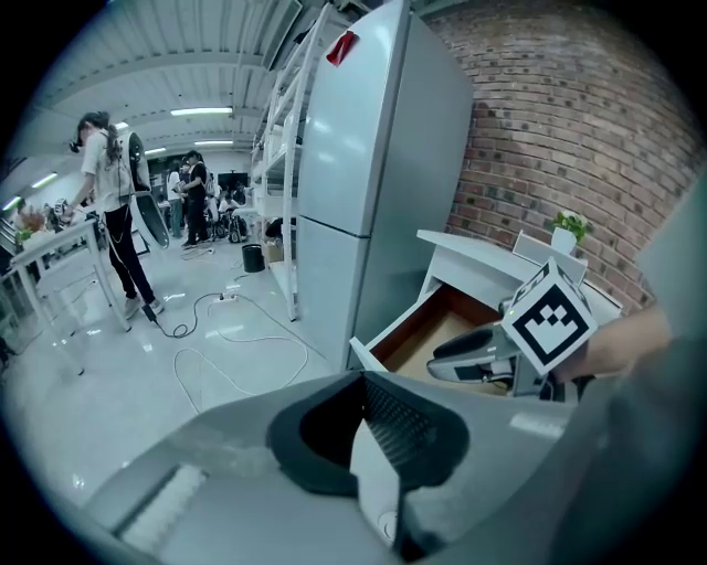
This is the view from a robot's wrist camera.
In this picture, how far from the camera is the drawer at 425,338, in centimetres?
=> 41.7cm.
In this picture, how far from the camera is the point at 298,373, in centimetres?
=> 73.7cm.
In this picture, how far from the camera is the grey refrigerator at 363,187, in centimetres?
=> 38.7cm.
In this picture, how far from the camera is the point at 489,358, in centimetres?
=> 14.0cm.
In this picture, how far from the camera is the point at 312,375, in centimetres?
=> 74.2cm.
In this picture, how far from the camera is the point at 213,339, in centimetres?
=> 78.2cm.
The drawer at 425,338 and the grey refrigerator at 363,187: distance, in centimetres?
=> 42.7cm.
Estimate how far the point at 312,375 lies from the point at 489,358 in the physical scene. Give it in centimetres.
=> 79.1cm.
